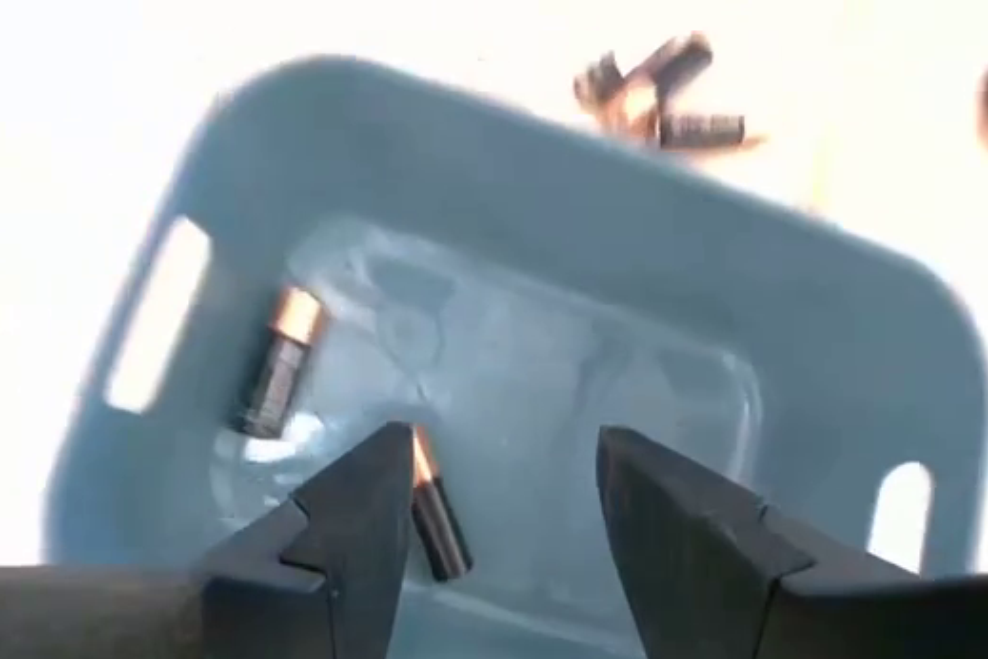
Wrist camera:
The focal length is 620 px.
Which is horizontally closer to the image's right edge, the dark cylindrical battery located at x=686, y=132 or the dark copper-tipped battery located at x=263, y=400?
the dark cylindrical battery
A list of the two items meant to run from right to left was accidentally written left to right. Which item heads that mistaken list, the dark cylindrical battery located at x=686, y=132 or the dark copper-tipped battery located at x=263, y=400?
the dark copper-tipped battery
